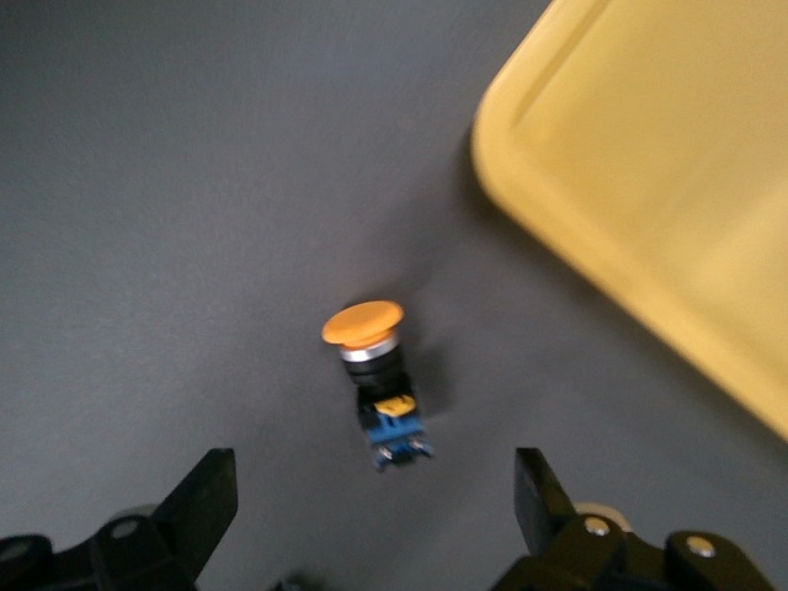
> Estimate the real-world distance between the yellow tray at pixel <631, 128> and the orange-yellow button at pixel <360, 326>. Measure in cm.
16.0 centimetres
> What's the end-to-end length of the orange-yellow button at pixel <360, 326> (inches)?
1.5 inches
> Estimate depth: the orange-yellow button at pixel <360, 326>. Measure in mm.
214 millimetres
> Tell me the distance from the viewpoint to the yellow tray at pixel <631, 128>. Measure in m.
0.227 metres
